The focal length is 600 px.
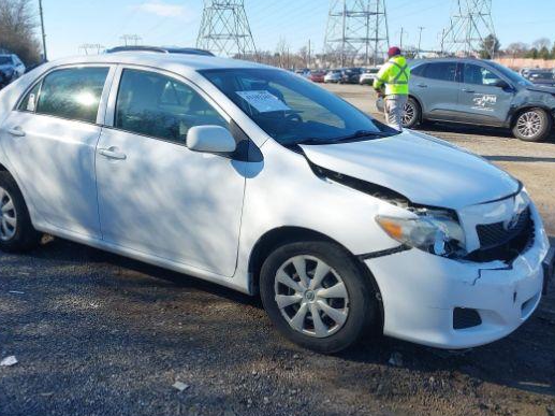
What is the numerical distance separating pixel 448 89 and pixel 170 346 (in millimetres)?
11314

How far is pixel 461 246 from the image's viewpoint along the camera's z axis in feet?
10.5

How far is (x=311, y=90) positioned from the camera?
4.78 m

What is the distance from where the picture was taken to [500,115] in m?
12.9

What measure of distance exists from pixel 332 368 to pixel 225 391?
650 millimetres

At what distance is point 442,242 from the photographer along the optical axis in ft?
10.3

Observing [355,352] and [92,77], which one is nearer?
[355,352]

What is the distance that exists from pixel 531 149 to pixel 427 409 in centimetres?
982

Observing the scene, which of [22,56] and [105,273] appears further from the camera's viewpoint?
[22,56]

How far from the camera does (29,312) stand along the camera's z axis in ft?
12.9

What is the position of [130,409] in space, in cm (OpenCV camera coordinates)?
(-73, 100, 293)

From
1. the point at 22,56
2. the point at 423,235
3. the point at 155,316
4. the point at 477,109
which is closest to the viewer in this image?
the point at 423,235

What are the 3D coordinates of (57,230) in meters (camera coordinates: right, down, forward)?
(-1.71, 0.17, 4.57)

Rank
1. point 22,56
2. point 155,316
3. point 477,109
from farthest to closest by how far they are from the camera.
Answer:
point 22,56 → point 477,109 → point 155,316

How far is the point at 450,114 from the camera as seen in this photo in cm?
1346

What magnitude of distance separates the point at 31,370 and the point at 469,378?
2.45 metres

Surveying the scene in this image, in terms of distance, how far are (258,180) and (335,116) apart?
3.96ft

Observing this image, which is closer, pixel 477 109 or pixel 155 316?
pixel 155 316

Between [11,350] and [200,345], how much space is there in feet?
3.62

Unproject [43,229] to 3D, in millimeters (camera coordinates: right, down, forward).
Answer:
(-1851, 169, 4659)

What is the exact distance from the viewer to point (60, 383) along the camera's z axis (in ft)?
10.2

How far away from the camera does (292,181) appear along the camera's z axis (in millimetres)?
3446

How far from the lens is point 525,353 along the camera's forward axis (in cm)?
367
